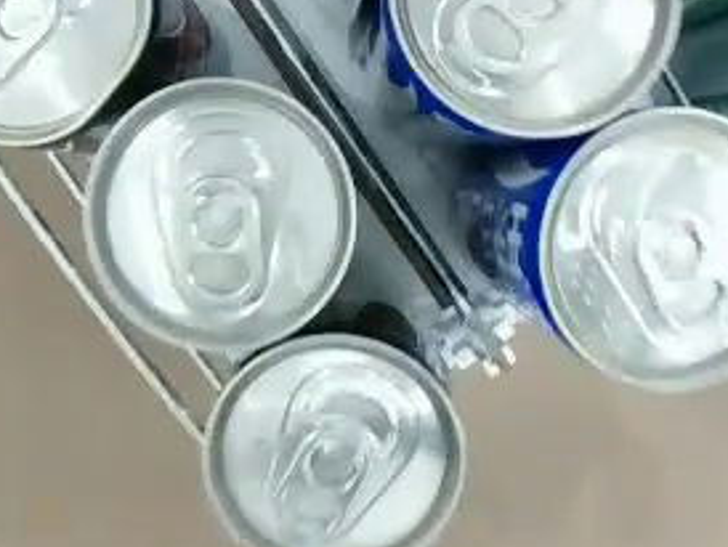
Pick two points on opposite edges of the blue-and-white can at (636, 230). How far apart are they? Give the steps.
True size ≈ 5.1 cm
Edges: (606, 127), (683, 390)
Apparent size = sqrt((683 - 606)^2 + (390 - 127)^2) = 274 px
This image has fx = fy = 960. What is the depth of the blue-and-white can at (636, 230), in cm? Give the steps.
Distance = focal length * true size / apparent size = 960 * 5.1 / 274 = 17.9 cm
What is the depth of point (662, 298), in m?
0.17
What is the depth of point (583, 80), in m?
0.17
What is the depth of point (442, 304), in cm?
30.6
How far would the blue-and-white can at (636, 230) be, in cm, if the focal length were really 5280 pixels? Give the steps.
Distance = focal length * true size / apparent size = 5280 * 5.1 / 274 = 98.3 cm
